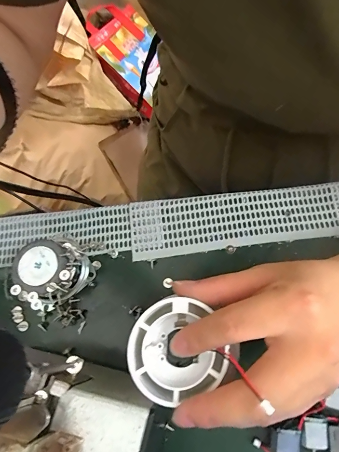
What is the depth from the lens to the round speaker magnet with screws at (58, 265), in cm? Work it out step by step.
Opposite edges: (10, 270), (95, 270)
Real size parallel to the image plane ≈ 7.1 cm
Size in pixels = 95 − 10 = 85 px
Focal length ≈ 290 px
Depth = focal length × real size ÷ size in pixels = 290 × 7.1 ÷ 85 = 24.2 cm
